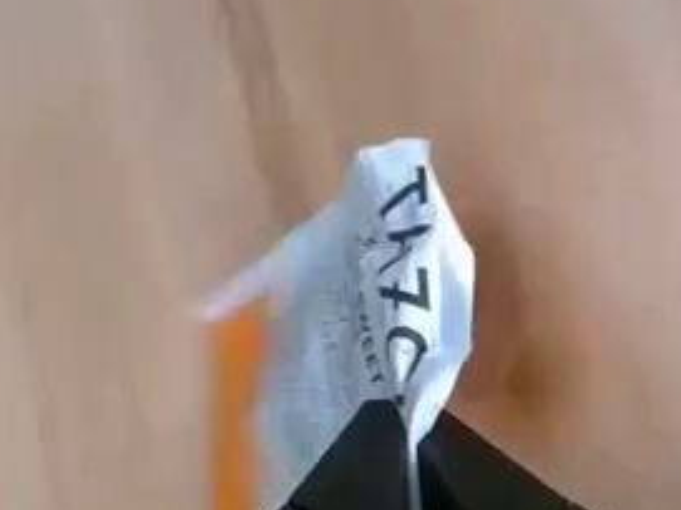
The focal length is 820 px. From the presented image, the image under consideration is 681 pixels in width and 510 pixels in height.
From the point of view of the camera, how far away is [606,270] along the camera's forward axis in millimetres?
121

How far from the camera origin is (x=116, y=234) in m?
0.18

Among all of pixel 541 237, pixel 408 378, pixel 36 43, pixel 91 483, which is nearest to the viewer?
pixel 408 378

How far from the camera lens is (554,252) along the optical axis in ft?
0.41

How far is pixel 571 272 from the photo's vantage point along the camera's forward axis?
0.408 feet

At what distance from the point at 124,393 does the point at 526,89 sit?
4.09 inches

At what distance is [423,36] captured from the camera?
145 mm

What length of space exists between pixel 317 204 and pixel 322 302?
2.8cm

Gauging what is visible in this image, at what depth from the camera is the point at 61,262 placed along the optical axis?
0.19 metres

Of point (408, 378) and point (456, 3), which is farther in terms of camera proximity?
point (456, 3)

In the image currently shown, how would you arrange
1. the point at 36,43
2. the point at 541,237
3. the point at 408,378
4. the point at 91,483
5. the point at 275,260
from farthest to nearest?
the point at 36,43 → the point at 91,483 → the point at 275,260 → the point at 541,237 → the point at 408,378

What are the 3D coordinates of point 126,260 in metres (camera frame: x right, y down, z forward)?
(-0.047, 0.001, 0.180)

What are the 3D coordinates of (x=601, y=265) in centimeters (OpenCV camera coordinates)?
(3.9, 0.2, 12.2)

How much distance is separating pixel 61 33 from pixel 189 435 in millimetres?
109

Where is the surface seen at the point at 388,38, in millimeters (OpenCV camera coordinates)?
(9, -39, 149)

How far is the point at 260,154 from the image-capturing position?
0.534 feet

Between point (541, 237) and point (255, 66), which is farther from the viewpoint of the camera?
point (255, 66)

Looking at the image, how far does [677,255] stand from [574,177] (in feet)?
0.07

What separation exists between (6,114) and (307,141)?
10.1 cm

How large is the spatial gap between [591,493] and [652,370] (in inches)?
0.79

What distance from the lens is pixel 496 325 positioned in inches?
5.11

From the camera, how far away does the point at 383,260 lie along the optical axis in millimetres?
114

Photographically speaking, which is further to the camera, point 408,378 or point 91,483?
point 91,483
